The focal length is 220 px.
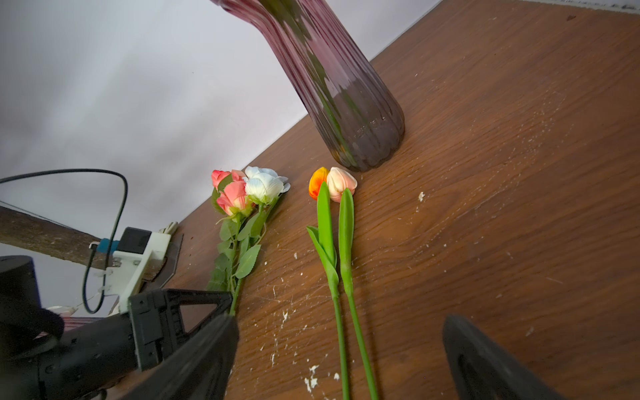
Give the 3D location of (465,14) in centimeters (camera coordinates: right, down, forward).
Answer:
(21.7, -27.8, 35.8)

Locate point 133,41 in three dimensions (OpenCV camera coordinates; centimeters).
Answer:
(-38.6, -29.1, 43.9)

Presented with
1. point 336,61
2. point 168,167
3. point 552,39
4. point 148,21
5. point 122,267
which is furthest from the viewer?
point 168,167

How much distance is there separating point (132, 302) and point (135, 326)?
2.1cm

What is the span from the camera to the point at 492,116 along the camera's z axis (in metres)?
0.23

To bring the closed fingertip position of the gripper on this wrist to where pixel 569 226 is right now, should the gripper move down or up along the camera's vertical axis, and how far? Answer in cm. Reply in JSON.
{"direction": "up", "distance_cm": 3.5}

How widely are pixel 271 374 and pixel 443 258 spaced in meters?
0.20

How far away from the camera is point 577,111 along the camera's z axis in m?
0.18

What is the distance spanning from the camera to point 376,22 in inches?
18.11

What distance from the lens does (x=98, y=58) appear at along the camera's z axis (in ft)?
1.48

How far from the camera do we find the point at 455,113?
0.26m

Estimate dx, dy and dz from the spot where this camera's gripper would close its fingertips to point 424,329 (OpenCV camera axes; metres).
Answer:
(0.065, 0.038, 0.072)

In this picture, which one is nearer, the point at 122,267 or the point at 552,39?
the point at 552,39

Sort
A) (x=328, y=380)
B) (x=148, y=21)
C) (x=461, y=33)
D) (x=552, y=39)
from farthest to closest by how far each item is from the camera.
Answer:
(x=148, y=21)
(x=461, y=33)
(x=552, y=39)
(x=328, y=380)

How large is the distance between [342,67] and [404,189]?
0.13 m

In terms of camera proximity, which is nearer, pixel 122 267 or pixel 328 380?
pixel 328 380

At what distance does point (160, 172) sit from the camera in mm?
623

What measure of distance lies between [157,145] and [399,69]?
1.961 feet

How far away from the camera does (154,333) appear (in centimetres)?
22.4

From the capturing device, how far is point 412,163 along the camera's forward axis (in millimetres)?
257

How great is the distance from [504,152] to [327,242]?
0.604 ft

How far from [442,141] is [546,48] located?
134 mm

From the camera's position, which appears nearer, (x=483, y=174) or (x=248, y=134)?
(x=483, y=174)

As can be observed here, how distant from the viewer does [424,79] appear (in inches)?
13.01

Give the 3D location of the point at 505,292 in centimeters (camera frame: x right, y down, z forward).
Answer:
(11.7, 5.7, 15.0)

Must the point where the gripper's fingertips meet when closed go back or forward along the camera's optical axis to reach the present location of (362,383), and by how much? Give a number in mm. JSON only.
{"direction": "forward", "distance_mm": 77}

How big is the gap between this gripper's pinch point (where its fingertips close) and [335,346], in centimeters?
12.6
